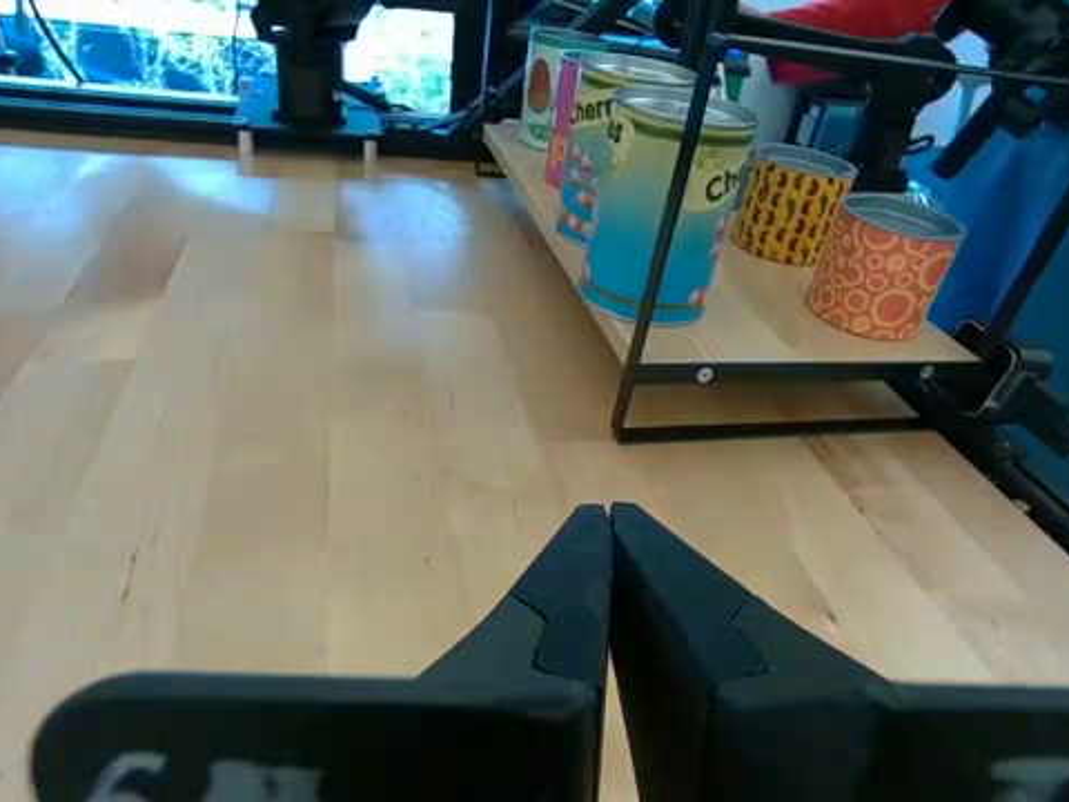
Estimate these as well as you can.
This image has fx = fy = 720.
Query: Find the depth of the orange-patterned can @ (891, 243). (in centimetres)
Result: Approx. 35.9 centimetres.
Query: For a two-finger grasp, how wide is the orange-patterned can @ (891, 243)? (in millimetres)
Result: Approx. 62 millimetres.
